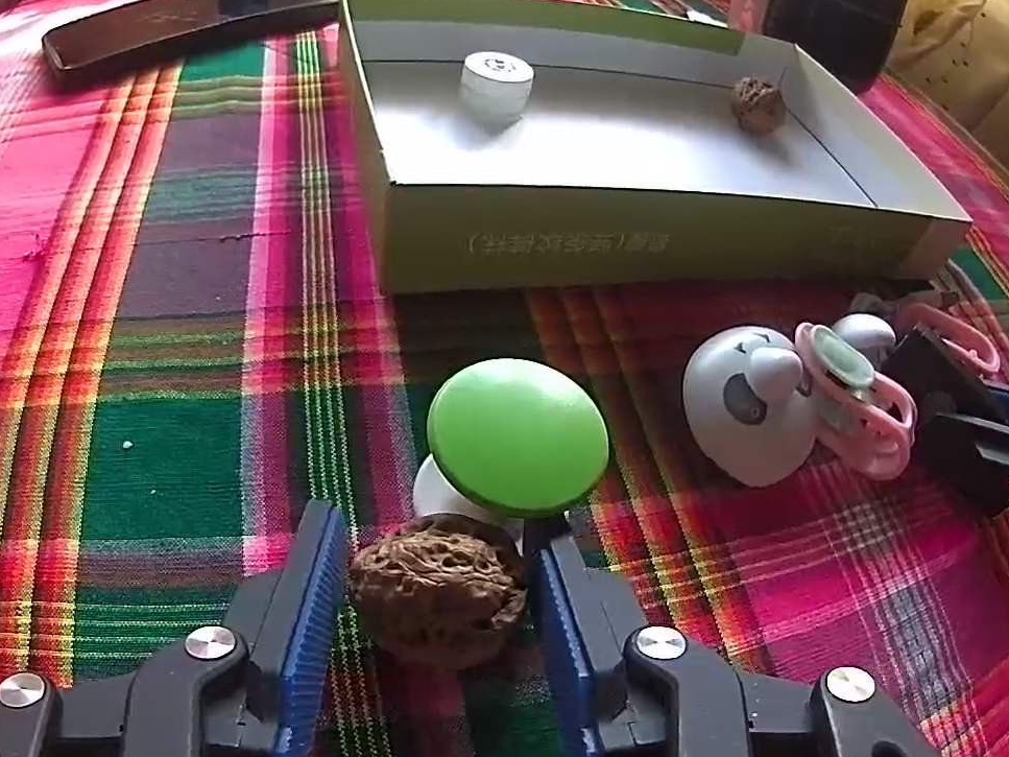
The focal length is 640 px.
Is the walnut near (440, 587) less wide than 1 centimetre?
Nope
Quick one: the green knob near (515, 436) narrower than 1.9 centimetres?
Nope
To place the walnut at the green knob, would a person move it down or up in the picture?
up
